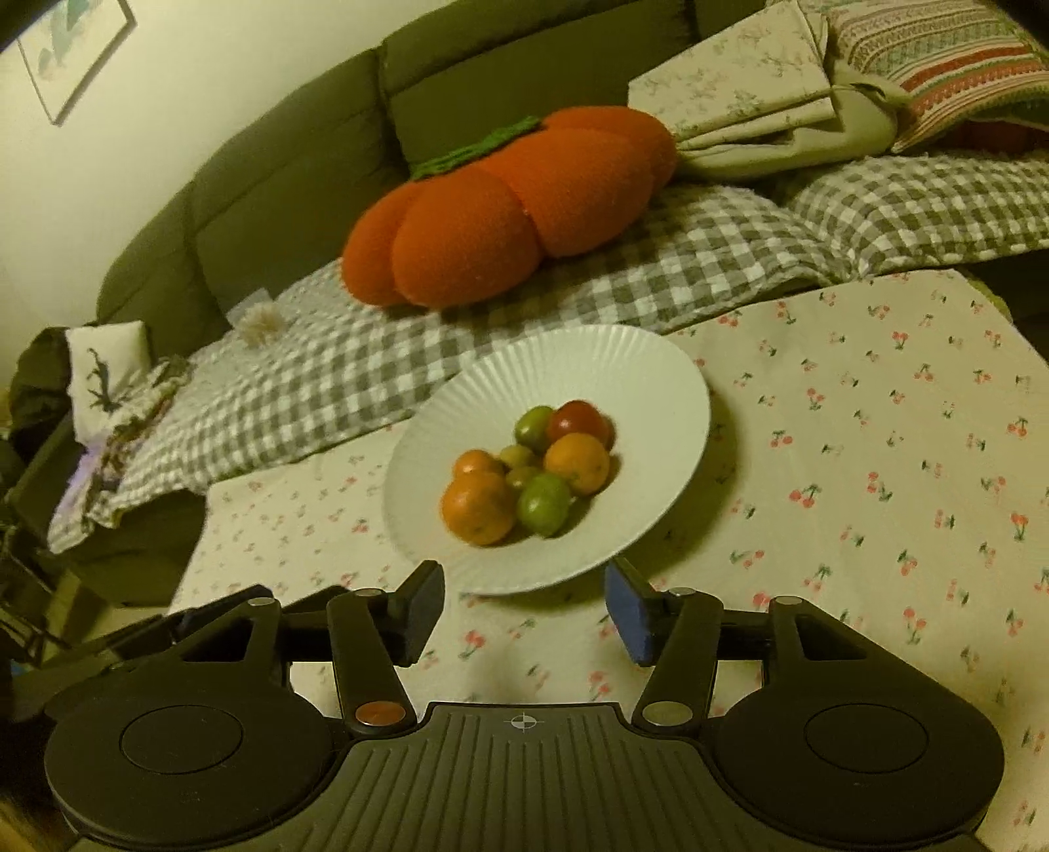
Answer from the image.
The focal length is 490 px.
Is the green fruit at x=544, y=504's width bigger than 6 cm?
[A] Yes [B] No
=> [B]
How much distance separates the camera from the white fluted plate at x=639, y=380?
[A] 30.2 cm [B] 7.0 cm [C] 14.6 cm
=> [A]
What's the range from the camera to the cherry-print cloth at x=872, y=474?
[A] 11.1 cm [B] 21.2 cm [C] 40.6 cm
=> [B]
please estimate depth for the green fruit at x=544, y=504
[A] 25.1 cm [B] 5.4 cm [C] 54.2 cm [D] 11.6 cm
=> [A]
